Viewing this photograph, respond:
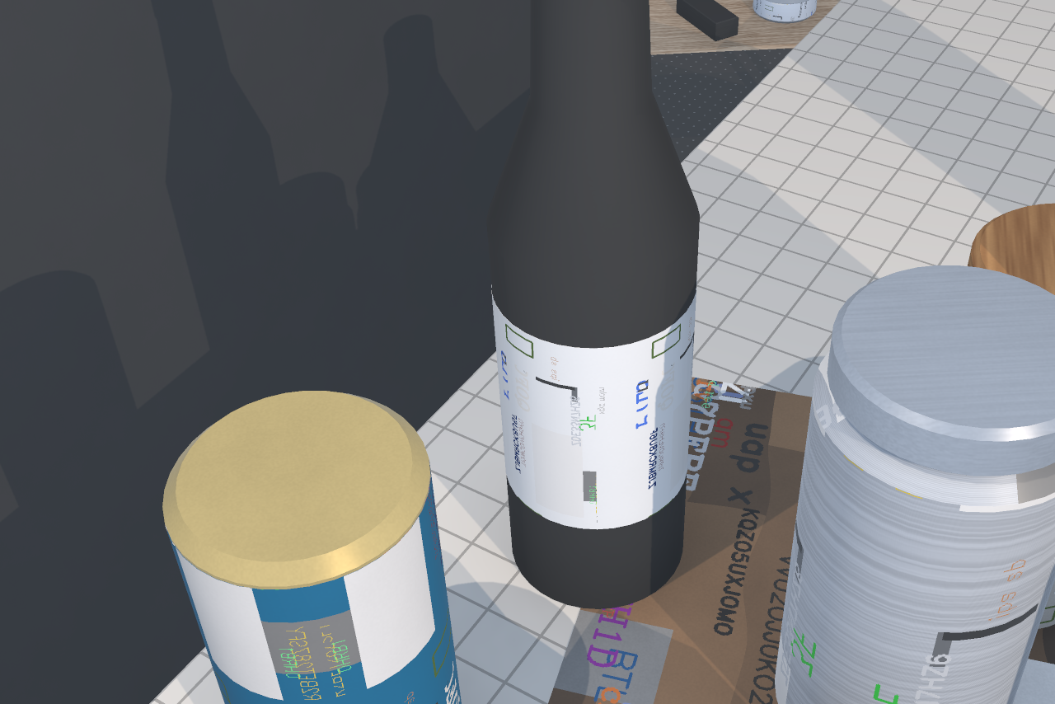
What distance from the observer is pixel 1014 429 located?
29.0 centimetres

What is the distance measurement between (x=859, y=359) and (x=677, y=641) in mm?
154

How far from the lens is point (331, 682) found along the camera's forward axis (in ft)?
1.08

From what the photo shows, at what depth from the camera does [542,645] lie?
1.414ft

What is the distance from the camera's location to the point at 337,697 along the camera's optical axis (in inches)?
13.10

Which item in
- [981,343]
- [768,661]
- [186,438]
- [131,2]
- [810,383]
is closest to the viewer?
[981,343]

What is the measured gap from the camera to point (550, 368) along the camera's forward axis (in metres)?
0.37

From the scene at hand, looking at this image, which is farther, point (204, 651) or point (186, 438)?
point (186, 438)

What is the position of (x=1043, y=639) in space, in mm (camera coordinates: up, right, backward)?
(-92, 165, -424)

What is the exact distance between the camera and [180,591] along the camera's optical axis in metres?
0.80

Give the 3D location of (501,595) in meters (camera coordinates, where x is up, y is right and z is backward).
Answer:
(-0.082, -0.009, -0.447)

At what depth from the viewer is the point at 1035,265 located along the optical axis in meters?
0.36

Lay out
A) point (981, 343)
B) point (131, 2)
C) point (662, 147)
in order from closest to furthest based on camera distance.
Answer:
point (981, 343) < point (662, 147) < point (131, 2)

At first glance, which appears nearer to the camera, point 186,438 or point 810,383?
point 810,383

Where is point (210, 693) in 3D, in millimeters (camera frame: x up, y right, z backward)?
(-109, -101, -422)

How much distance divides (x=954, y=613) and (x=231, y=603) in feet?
0.57

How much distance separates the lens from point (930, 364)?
1.005ft

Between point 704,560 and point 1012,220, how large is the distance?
15.5 cm

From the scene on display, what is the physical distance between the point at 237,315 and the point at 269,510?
0.46m

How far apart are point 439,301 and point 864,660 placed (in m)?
0.63

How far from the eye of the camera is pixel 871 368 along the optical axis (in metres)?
0.31

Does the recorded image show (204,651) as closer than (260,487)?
No

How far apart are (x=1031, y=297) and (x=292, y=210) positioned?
52.2cm
